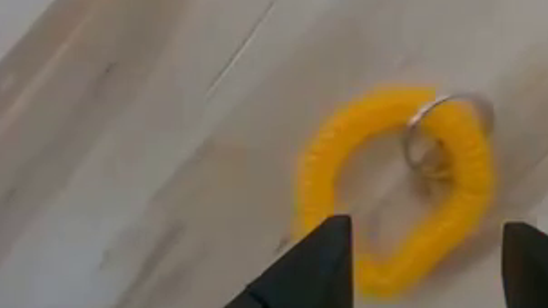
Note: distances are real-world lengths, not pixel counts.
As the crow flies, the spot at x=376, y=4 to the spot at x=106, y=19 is 2.8 inches.
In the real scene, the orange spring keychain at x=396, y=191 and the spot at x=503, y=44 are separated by 2.1 inches, point to point.
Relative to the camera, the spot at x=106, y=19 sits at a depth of 6.3 inches.
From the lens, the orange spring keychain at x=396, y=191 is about 6.8 inches away.
